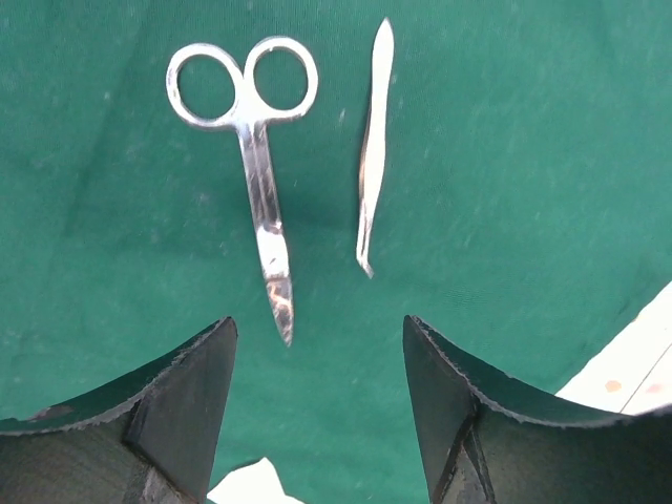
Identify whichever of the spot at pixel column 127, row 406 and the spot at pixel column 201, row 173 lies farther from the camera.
The spot at pixel column 201, row 173.

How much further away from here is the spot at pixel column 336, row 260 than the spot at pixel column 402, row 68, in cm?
Approximately 3.3 centimeters.

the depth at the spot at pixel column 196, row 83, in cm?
Approximately 14.6 centimeters.

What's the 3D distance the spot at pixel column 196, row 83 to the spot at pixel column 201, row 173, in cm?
Approximately 3.3 centimeters.

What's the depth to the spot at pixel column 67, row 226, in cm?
Approximately 15.9 centimeters.

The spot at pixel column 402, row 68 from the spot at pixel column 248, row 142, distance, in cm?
Approximately 6.6 centimeters.

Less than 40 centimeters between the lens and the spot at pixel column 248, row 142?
Yes.

